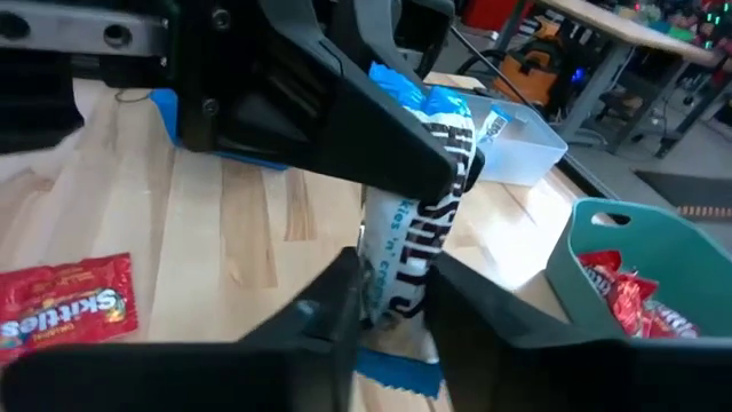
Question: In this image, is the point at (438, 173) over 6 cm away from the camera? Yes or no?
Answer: Yes.

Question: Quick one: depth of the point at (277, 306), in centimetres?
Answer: Roughly 28.0 cm.

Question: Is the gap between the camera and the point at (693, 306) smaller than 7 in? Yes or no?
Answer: No.

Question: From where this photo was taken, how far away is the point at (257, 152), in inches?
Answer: Roughly 4.4 in.

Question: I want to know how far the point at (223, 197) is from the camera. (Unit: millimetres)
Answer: Roughly 354 mm.

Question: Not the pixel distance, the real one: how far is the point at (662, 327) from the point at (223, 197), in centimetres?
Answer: Roughly 41.1 cm.

